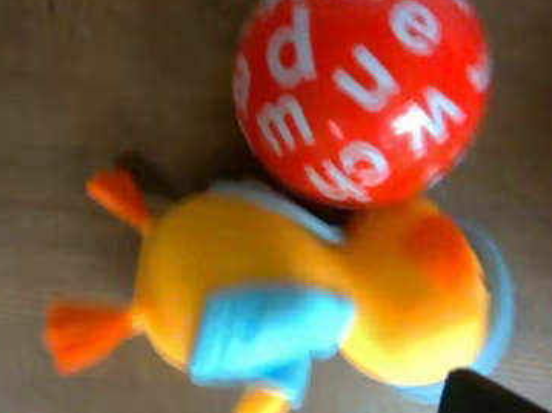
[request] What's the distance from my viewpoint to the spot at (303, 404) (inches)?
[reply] 6.8 inches
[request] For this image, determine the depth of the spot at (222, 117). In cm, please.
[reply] 16.4 centimetres
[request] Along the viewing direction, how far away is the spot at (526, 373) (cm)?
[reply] 19.2 centimetres
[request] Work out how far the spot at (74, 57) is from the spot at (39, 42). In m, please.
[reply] 0.012 metres
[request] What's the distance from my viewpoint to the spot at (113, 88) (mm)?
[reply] 157 millimetres
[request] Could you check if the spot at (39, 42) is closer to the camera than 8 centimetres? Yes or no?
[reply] no
